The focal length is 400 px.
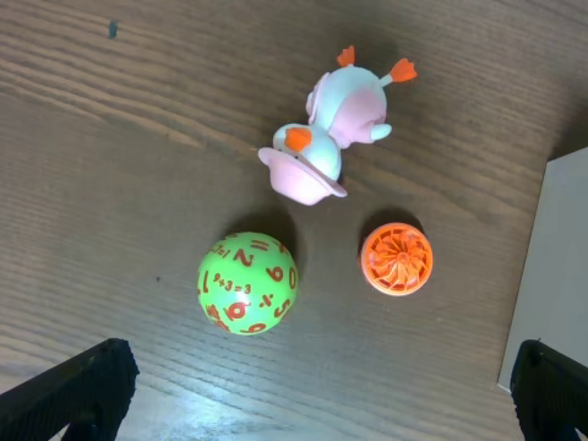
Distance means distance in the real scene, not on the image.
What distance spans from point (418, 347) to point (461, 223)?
10.2cm

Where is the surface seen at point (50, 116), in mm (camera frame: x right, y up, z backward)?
(-182, 78, -307)

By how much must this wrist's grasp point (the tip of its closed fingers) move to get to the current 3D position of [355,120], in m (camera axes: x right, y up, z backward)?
(0.037, 0.101, -0.171)

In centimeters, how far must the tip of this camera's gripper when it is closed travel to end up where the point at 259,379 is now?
21.4

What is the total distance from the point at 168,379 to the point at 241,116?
0.661ft

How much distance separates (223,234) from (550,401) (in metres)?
0.251

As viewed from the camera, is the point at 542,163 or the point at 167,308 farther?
the point at 542,163

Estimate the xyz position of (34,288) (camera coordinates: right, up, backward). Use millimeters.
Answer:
(-185, -49, -293)

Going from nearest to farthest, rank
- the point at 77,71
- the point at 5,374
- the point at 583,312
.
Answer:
the point at 583,312 → the point at 5,374 → the point at 77,71

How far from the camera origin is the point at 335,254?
30.2 centimetres

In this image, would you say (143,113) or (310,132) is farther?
(143,113)

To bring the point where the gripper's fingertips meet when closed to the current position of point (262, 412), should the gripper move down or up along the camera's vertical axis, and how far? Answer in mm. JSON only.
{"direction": "down", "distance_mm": 105}

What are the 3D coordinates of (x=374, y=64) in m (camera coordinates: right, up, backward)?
(0.065, 0.127, -0.319)

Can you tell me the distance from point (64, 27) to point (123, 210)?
151mm

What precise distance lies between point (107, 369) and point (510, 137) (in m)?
0.331

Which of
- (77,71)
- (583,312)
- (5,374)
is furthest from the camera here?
(77,71)

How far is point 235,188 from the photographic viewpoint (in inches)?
12.02

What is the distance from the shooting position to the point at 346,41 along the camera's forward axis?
0.321 metres

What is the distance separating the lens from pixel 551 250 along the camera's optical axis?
27.7 centimetres

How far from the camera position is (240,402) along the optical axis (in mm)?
289

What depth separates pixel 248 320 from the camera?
0.238m

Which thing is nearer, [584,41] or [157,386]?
[157,386]

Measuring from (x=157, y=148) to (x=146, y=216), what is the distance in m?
0.052

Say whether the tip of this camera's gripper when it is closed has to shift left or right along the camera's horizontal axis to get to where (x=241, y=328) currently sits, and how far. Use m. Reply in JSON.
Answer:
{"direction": "left", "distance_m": 0.036}

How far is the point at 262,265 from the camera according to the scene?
0.238 metres

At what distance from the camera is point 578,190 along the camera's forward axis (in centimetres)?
26.7

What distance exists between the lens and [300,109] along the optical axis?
313mm
